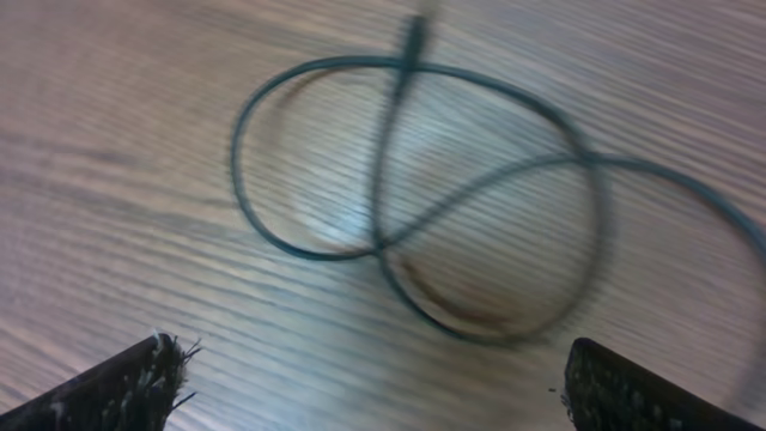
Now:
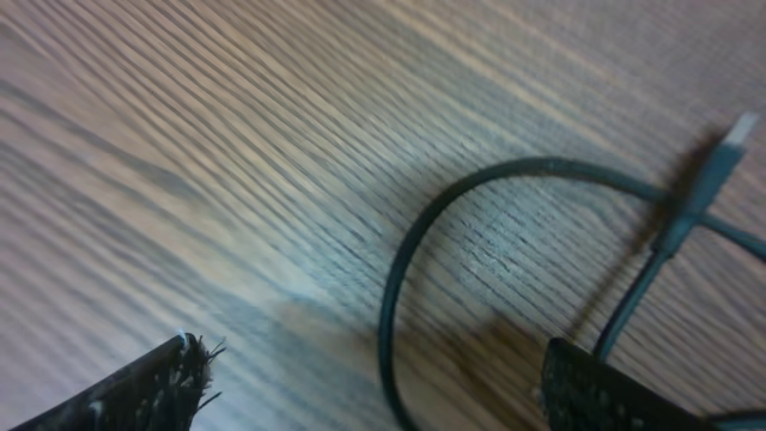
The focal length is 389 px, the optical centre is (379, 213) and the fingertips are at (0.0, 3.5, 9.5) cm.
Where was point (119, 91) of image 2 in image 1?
[58, 108]
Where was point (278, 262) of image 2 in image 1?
[192, 183]
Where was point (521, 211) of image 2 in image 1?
[325, 100]
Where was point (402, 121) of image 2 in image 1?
[238, 69]
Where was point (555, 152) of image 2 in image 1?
[332, 55]
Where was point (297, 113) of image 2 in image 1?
[173, 86]
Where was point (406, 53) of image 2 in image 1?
[226, 22]
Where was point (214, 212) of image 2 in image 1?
[144, 166]
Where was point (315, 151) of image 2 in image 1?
[191, 106]
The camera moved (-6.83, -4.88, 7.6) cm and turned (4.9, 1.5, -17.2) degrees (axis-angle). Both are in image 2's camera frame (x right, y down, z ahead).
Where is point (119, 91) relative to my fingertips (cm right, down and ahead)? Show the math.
Match in image 1: (58, 108)
Lens distortion: too large to triangulate
Depth by eye ≈ 15.6 cm
Right of the camera ≈ -10.6 cm
Down from the camera ≈ -5.0 cm
Offset = (right, down, depth) - fingertips = (-10.6, -5.0, 15.6) - (0.0, 3.5, 9.5) = (-10.6, -8.5, 6.1) cm
Between the fingers? no
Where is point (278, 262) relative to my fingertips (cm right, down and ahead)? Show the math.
Match in image 1: (192, 183)
Lens distortion: small
With the camera's turn undone = (192, 183) rotated by (-4.9, -1.5, 17.2) degrees = (194, 160)
Disparity in y = 160 - 262 = -102 px
Pixels from centre = 160 - 213 = -53 px
Depth = (focal length × move down - pixels from centre × move ahead) / disparity = (389 × (-4.88) - (-53) × 7.6) / (-102) = (-1898.32 - (-402.8)) / (-102) = -1495.52 / (-102) = 14.7 cm
Right of the camera = (x - centre x) × depth / focal length = (278 - 379) × 14.7 / 389 = -3.8 cm
Down from the camera = (y - centre y) × depth / focal length = (262 - 213) × 14.7 / 389 = 1.9 cm
Offset = (right, down, depth) - fingertips = (-3.8, 1.9, 14.7) - (0.0, 3.5, 9.5) = (-3.8, -1.6, 5.2) cm
Between the fingers? no
